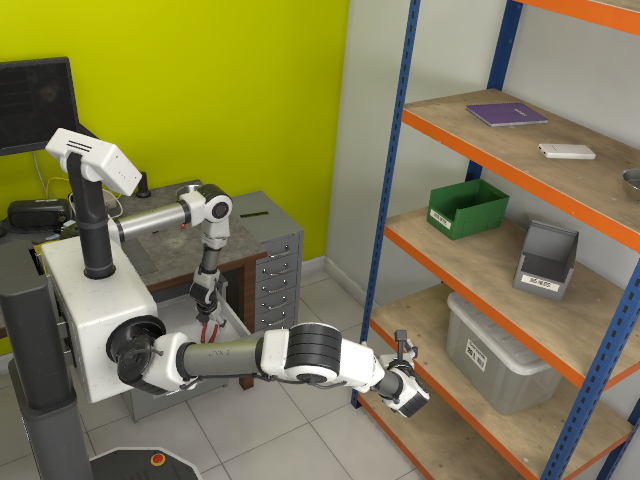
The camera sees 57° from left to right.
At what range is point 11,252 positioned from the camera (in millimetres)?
1249

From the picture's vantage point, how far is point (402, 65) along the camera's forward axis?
1.78 metres

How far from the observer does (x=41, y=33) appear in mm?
2020

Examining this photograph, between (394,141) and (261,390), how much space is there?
1323mm

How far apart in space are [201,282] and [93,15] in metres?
1.05

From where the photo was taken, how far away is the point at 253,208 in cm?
273.1

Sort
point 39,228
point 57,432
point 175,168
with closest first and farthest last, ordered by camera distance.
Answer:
point 57,432 < point 39,228 < point 175,168

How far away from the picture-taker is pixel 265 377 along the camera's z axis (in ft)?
3.54

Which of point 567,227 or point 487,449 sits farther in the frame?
point 487,449

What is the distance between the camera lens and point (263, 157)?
2799 mm

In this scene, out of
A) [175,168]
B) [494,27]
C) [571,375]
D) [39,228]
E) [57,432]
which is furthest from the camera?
[175,168]

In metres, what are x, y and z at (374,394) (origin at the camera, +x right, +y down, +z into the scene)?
(0.233, 0.661, 2.522)

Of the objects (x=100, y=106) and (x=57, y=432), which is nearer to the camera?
(x=57, y=432)

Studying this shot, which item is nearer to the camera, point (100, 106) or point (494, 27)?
point (494, 27)

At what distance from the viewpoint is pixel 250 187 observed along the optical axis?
2846mm

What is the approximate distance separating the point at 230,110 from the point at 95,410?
1395 mm

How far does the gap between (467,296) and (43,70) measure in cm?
159.7

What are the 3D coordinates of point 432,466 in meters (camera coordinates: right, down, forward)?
(0.428, 0.861, 2.242)

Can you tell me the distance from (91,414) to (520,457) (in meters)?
1.69

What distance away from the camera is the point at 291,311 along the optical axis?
9.320 ft

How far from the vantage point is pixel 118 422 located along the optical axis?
2425 millimetres

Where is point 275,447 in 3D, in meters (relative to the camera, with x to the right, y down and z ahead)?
(-0.180, 0.837, 2.380)

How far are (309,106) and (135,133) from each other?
0.83 metres
